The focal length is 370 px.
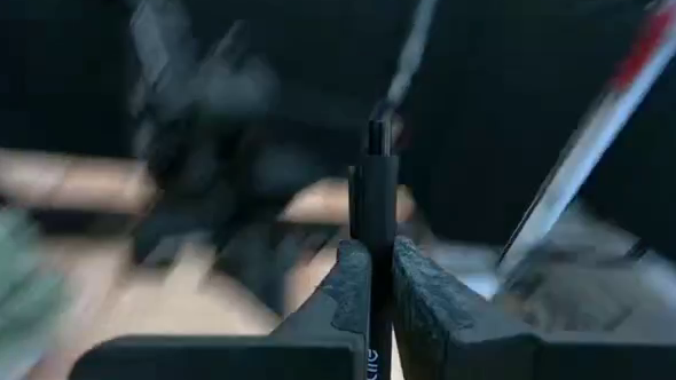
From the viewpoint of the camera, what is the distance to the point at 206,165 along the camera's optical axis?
323mm

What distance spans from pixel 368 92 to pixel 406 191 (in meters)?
0.47

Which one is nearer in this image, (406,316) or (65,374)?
(406,316)

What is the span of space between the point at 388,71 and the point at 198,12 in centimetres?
59.5

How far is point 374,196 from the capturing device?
101 millimetres

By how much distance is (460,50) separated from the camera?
121.8cm

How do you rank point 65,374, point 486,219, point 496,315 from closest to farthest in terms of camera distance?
point 496,315 < point 65,374 < point 486,219

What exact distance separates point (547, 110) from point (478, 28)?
16.63 inches

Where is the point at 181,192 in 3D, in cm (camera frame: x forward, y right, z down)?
(33.9, -14.3, 0.3)

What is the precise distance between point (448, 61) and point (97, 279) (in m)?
1.16

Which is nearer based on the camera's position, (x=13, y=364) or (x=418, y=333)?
(x=418, y=333)

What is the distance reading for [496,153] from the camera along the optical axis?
4.717 feet

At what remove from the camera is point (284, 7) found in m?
1.06

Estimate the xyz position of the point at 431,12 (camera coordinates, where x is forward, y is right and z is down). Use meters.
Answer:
(1.135, 0.288, -0.549)

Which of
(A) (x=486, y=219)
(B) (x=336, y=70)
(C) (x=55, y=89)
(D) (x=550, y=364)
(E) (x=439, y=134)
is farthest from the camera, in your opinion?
(A) (x=486, y=219)

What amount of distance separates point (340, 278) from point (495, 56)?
1.36m

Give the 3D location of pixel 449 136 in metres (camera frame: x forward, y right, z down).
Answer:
(1.397, 0.423, -0.202)

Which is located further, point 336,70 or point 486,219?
point 486,219

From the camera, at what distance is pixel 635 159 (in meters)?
1.68

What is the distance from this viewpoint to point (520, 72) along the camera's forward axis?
4.170 feet

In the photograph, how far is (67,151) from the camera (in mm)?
900

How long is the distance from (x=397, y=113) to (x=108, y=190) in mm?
966

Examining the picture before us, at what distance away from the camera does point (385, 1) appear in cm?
108.1
